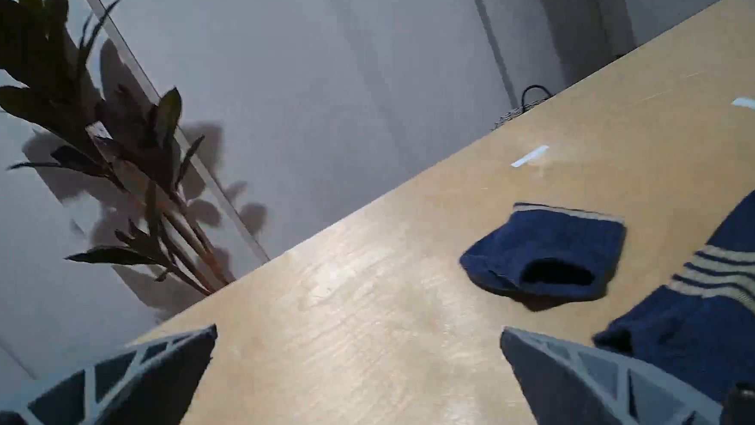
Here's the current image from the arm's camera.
To fit around the navy fabric at pixel (560, 253), the fingers should spread 10.8cm.
